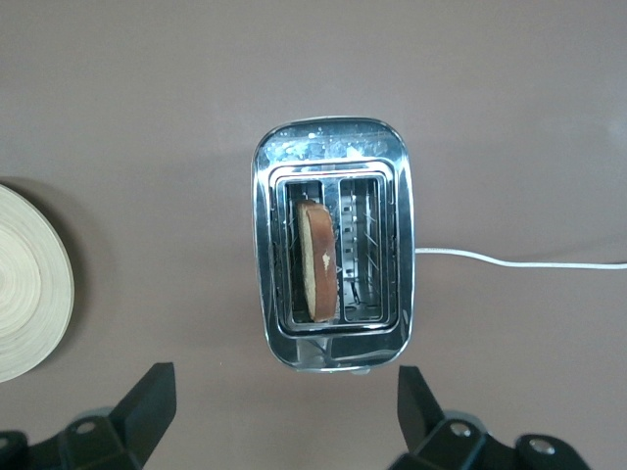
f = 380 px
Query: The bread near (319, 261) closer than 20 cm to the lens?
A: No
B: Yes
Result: A
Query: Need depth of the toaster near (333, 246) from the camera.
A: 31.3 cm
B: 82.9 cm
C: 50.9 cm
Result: A
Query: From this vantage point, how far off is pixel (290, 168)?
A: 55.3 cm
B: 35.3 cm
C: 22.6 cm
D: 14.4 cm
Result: B
